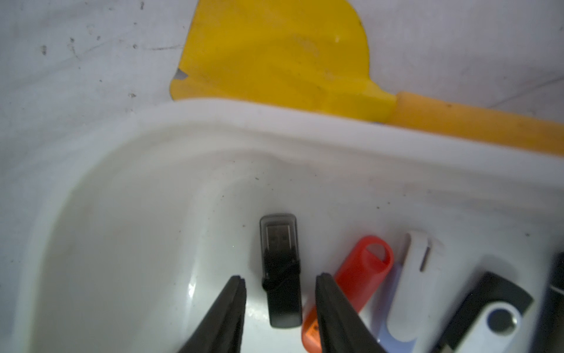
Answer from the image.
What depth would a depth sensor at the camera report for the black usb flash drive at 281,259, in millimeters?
99 mm

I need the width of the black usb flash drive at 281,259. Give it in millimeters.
19 mm

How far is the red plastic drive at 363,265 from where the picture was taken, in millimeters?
94 mm

